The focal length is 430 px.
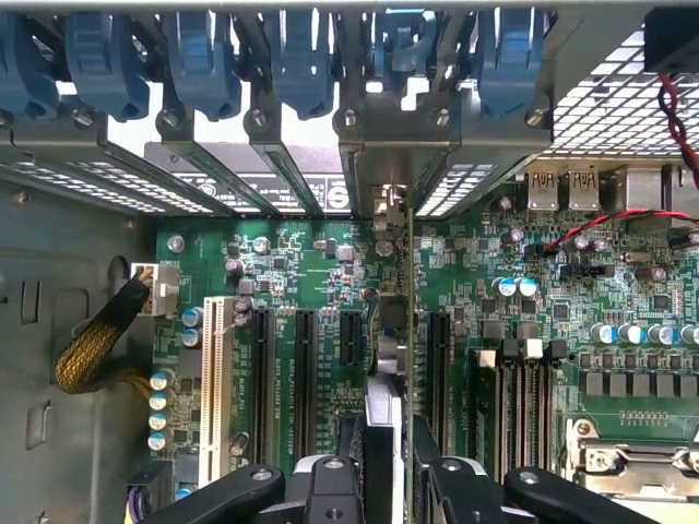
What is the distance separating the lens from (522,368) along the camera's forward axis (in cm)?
19.5

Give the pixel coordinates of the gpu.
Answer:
(410,329)

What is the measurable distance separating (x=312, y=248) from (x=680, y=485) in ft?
0.645

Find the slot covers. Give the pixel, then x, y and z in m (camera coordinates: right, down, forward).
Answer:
(360,186), at (0.004, -0.026, 0.136)

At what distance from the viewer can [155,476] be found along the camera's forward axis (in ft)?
0.614

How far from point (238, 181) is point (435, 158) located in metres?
0.067

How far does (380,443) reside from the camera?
0.397 ft

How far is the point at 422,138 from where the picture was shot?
9.5 cm

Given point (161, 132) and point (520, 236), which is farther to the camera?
point (520, 236)

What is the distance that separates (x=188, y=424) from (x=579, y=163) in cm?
20.9

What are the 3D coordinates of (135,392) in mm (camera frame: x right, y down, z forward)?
(-101, 60, 203)

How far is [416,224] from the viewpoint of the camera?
205 mm

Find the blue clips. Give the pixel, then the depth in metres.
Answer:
[300, 66], 0.082 metres

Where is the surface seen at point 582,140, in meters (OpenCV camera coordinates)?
(0.083, -0.045, 0.150)

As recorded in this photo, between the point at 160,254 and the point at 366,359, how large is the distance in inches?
4.39

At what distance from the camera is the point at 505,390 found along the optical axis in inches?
7.71

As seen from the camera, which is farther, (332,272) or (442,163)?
(332,272)

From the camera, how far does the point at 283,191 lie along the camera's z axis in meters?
0.161

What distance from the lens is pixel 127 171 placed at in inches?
4.90

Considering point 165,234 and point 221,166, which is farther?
point 165,234
